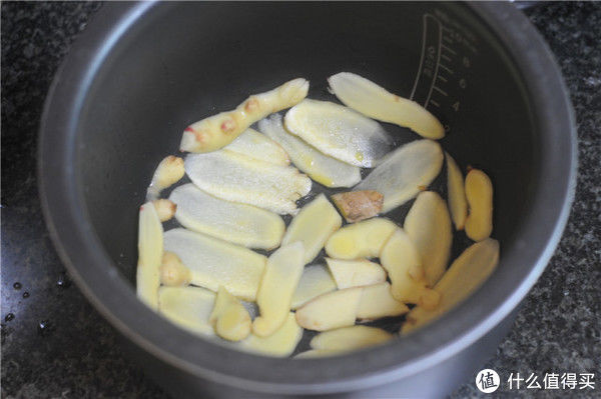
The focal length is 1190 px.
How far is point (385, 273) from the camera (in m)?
0.630
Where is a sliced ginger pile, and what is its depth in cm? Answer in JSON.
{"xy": [354, 249], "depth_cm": 63.8}
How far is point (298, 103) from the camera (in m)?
0.690
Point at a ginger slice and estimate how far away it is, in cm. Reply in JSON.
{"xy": [240, 117], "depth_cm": 67.5}
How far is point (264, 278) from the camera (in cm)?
62.3
